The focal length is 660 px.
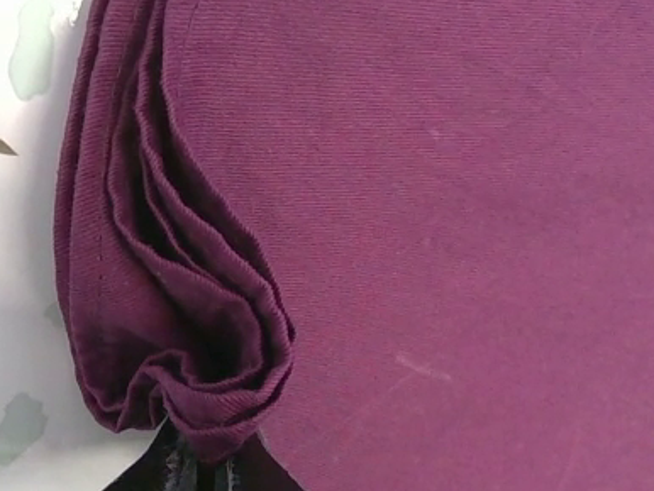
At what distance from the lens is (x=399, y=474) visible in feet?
0.579

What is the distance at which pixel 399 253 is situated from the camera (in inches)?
6.11

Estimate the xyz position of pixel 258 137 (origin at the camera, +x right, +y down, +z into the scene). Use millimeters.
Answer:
(-14, -21, 133)

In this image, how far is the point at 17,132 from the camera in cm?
11.3

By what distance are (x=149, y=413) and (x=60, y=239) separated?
0.129ft

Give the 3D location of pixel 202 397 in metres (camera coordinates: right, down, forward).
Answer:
(-0.023, 0.028, 0.119)

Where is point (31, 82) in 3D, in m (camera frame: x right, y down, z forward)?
(-0.051, -0.028, 0.112)

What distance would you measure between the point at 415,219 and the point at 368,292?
0.78 inches

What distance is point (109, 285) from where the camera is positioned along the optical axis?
0.123 m

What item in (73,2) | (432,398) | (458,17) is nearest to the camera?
(73,2)

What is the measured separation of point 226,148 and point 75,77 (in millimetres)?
31

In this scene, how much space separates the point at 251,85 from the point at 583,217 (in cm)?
9.5

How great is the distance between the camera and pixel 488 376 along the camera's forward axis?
0.589 ft

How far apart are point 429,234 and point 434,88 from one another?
0.107ft

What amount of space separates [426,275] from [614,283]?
0.062 m

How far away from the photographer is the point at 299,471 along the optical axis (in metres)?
0.161

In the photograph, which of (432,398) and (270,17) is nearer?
(270,17)

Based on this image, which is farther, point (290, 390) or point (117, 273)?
point (290, 390)

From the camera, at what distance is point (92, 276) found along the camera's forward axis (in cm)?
12.1

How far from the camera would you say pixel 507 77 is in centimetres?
15.3

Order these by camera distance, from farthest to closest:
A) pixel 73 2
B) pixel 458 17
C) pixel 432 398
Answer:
pixel 432 398, pixel 458 17, pixel 73 2

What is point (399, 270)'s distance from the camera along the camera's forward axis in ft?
0.514

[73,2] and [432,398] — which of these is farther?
[432,398]
